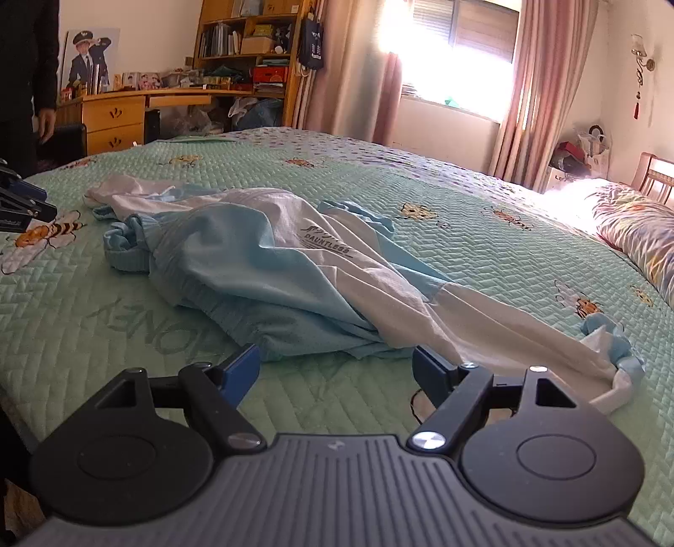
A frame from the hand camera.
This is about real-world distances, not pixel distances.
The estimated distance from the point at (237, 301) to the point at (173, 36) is 2604mm.
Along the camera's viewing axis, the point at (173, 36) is 1620mm out.
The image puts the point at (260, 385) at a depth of 186mm.
